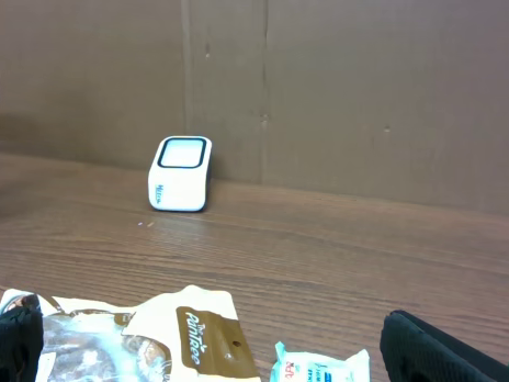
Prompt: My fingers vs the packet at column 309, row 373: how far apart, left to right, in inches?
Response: About 2.8 in right.

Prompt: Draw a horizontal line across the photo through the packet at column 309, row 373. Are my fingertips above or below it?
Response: In the photo, the fingertips are above the packet at column 309, row 373.

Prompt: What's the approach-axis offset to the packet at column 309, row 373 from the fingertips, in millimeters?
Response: Approx. 111 mm.

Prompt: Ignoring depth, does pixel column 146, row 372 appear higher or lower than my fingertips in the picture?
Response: In the picture, pixel column 146, row 372 appears lower than the fingertips.

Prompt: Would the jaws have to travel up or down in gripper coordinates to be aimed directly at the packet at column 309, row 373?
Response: The gripper should go down.

